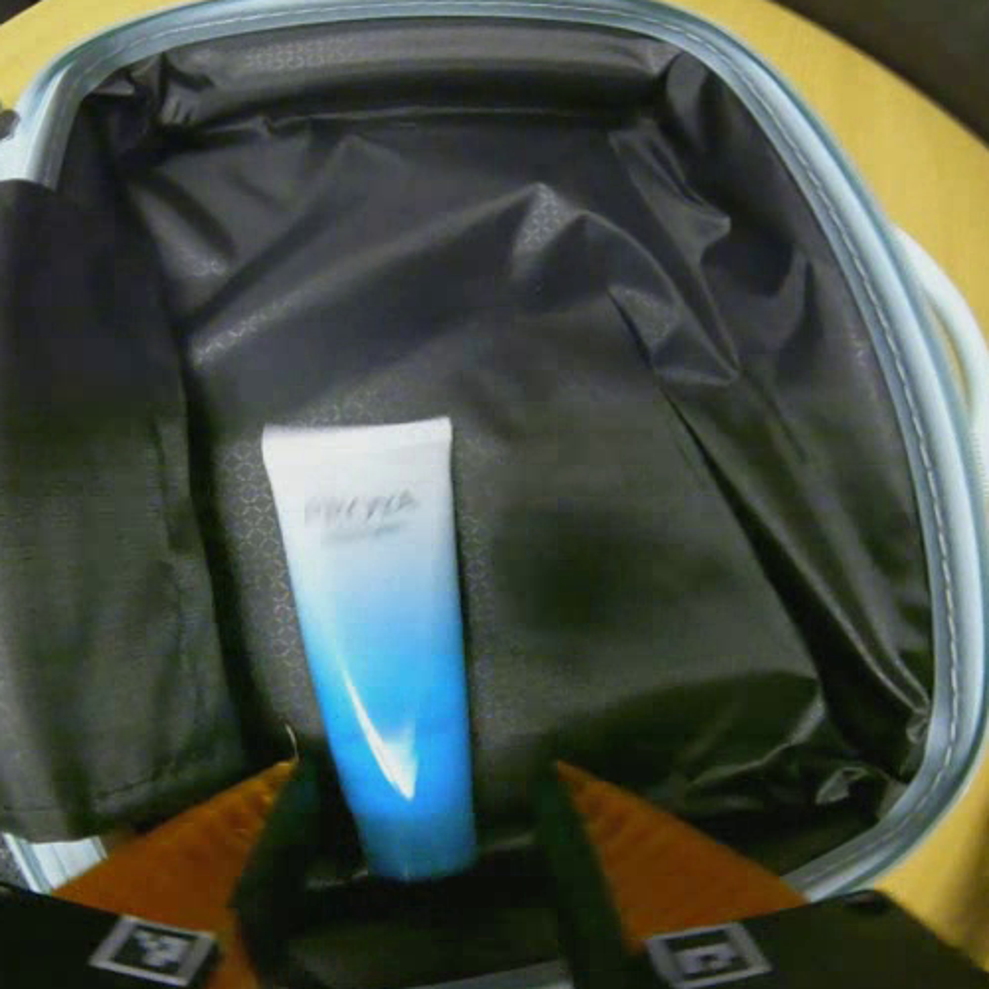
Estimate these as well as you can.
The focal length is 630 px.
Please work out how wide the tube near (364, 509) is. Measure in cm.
It's about 3.6 cm across.
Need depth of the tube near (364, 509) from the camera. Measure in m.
The depth is 0.147 m.
